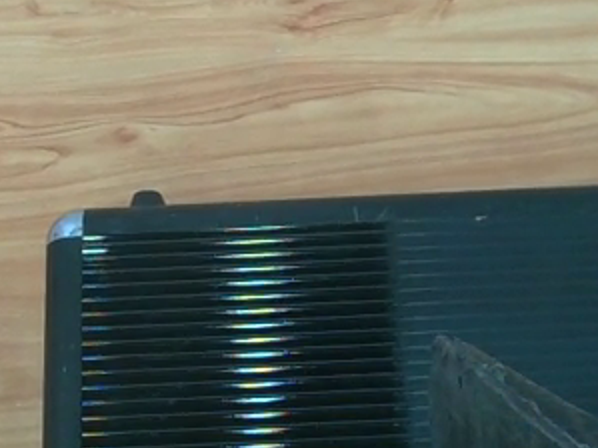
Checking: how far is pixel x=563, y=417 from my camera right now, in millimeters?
107 mm
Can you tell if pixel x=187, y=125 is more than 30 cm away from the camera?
Yes
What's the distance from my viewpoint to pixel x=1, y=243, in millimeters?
355 mm
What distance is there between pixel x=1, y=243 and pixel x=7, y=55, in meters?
0.095 m
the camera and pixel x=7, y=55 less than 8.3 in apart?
No
